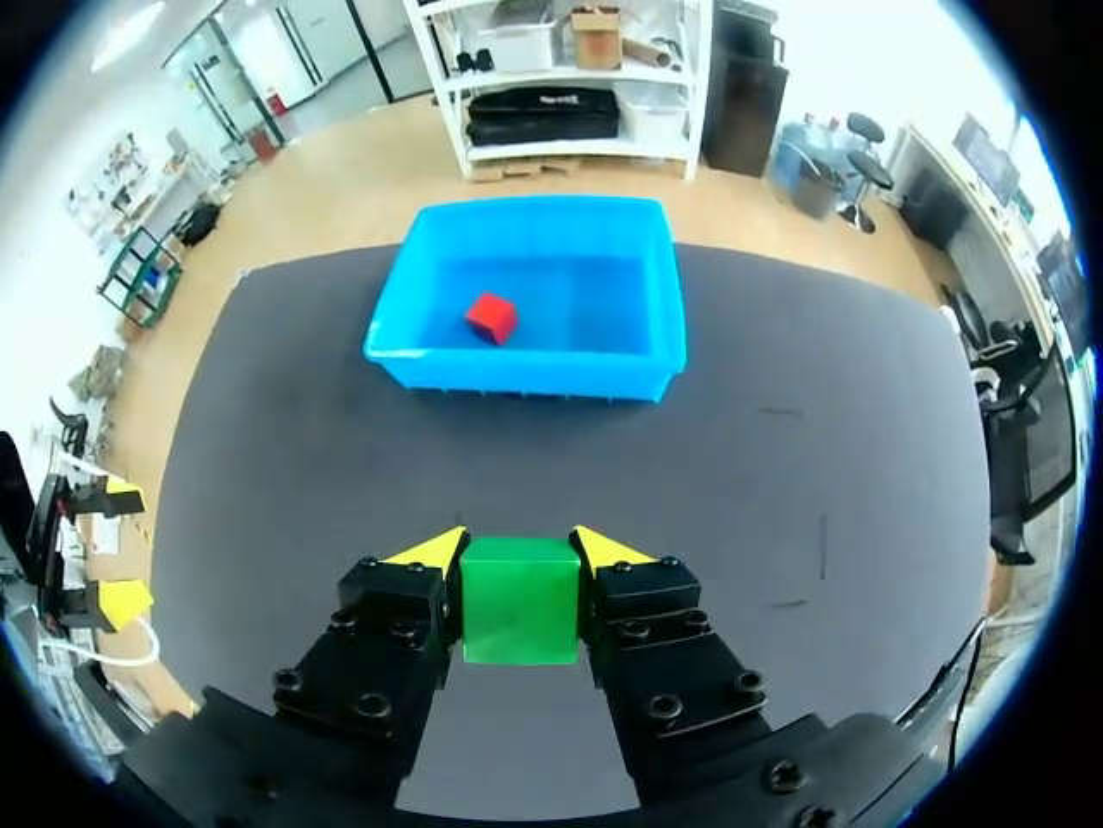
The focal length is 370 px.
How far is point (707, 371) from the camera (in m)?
0.282
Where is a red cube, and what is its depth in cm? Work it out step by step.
Pixel: (492, 318)
Edge pixels: (472, 303), (512, 330)
Apparent size = √((512 − 472)² + (330 − 303)²) = 48 px
True size ≈ 4.1 cm
Distance from the camera = focal length × true size / apparent size = 370 × 4.1 / 48 = 31.6 cm
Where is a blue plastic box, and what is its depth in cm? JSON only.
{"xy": [583, 266], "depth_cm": 33.7}
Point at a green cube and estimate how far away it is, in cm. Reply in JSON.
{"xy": [519, 578], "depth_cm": 9.2}
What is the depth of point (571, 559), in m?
0.095
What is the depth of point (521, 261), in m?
0.347
